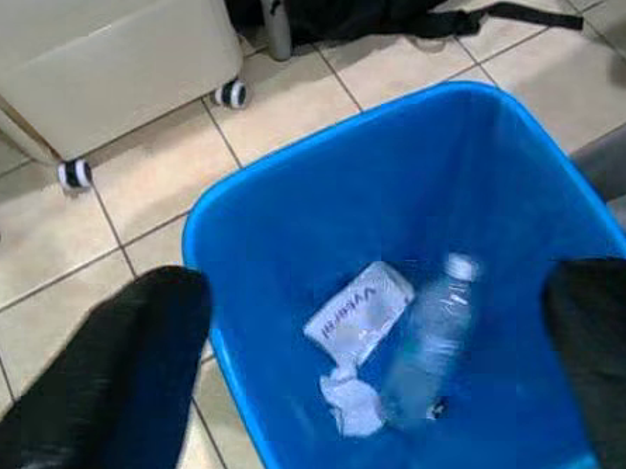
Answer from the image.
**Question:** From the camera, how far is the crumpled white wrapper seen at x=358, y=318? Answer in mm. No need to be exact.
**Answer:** 653

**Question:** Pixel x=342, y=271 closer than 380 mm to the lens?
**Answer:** no

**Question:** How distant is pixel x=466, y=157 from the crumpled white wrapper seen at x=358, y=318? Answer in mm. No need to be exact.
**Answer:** 254

